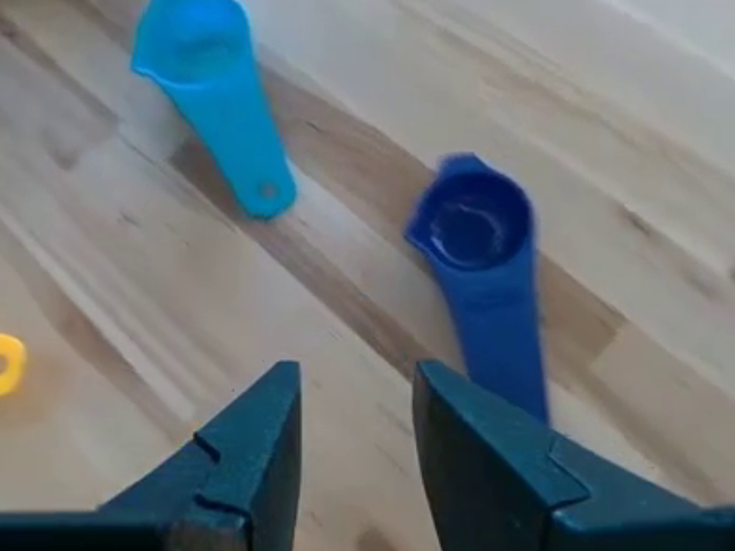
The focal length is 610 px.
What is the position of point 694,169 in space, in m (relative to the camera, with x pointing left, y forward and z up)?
(-0.156, 0.309, 0.051)

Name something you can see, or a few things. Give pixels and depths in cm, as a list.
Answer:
- purple cup (482,261): 29.1 cm

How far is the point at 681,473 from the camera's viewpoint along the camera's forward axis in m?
0.27

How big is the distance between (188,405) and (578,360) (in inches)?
7.18

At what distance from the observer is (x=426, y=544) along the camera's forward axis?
26.3cm

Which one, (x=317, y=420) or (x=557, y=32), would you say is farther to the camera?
(x=557, y=32)

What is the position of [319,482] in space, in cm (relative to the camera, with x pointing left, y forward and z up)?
(2.2, 27.2, -9.3)

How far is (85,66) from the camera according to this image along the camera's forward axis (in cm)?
35.1

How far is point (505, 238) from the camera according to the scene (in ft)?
0.96

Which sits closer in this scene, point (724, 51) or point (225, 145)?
point (225, 145)

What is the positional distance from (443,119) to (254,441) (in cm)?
27.9

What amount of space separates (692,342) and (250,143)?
0.23 meters

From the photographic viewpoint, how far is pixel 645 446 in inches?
10.71

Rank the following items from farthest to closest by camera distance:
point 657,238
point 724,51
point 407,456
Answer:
point 724,51 → point 657,238 → point 407,456

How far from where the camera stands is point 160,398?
0.29 meters

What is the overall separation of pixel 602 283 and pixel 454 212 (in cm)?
7.6

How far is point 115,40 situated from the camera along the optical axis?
1.166ft

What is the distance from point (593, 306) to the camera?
29.1 centimetres
